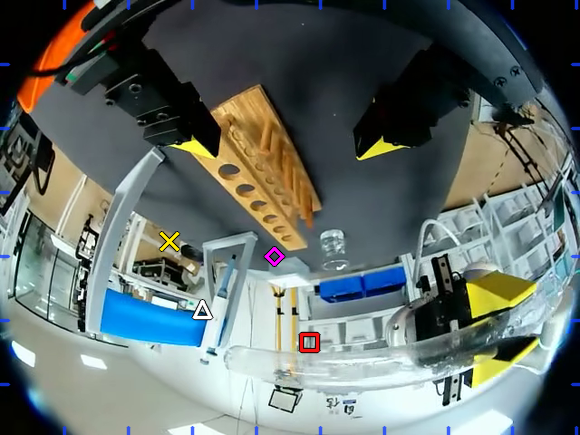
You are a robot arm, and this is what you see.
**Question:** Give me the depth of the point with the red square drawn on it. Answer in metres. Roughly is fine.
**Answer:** That's 1.9 m.

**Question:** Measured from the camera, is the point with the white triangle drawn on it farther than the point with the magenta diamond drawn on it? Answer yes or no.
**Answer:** Yes.

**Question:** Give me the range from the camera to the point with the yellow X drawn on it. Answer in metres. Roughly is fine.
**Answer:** Roughly 2.3 m.

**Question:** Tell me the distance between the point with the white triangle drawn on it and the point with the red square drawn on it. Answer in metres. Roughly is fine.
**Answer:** My estimate is 1.3 m.

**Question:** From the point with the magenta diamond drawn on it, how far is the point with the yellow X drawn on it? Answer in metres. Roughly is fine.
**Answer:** roughly 2.3 m

